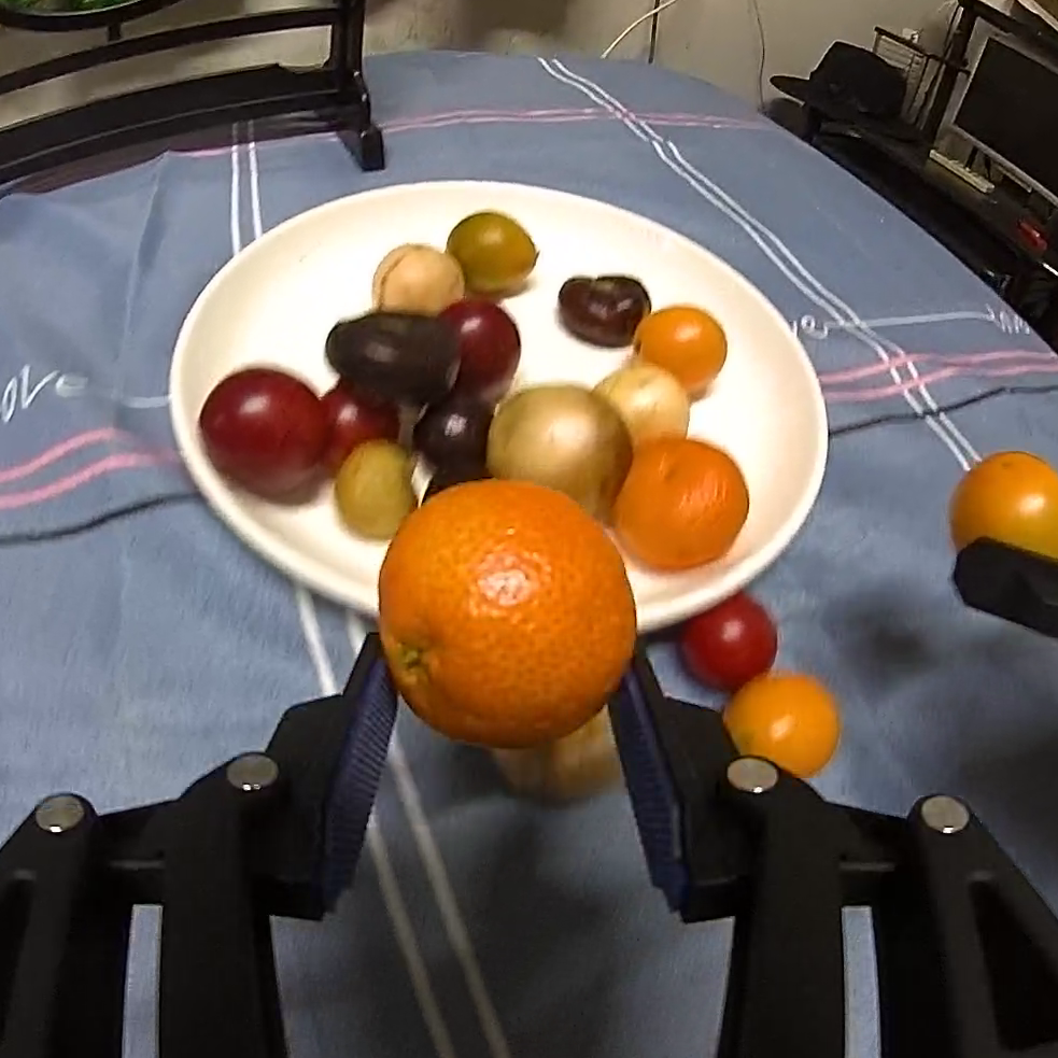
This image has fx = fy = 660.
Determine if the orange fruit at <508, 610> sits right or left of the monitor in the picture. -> Left
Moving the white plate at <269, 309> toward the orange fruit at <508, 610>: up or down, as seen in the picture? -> Down
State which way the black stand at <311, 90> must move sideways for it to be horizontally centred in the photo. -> Right
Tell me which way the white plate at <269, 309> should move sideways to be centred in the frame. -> Right
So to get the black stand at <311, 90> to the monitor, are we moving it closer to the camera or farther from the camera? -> Farther
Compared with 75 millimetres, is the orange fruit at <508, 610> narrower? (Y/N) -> Y
